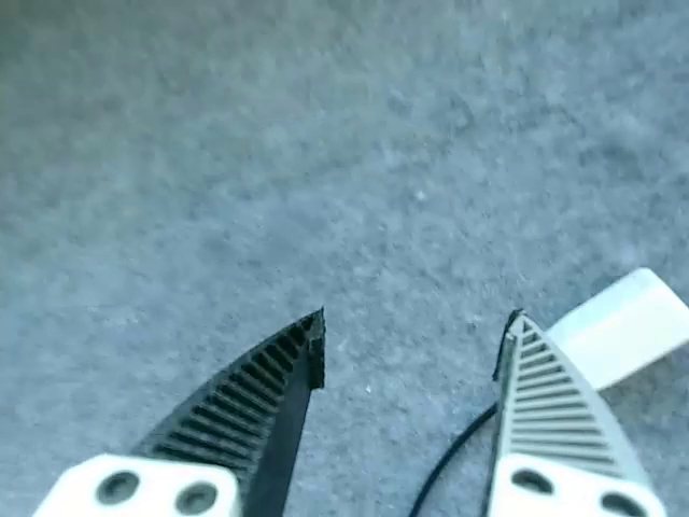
Operator: Between the surface at (385, 414) and the single white socket at (619, 329), which is further from where the shot was taken?
A. the surface at (385, 414)
B. the single white socket at (619, 329)
Robot: A
Operator: Which is farther out, the surface at (365, 406) or the surface at (286, 445)?
A. the surface at (365, 406)
B. the surface at (286, 445)
Robot: A
Operator: Let me know the depth of the surface at (598, 467).
A. 3.0 inches
B. 0.7 inches
C. 1.4 inches
Robot: A
Operator: How much greater is the camera distance to the surface at (429, 101) than to the surface at (650, 142)?
A. 0.6 inches
B. 0.9 inches
C. 2.4 inches
D. 1.5 inches
Robot: D
Operator: Depth of the surface at (206, 421) from the viewer?
A. 3.5 inches
B. 5.2 inches
Robot: A
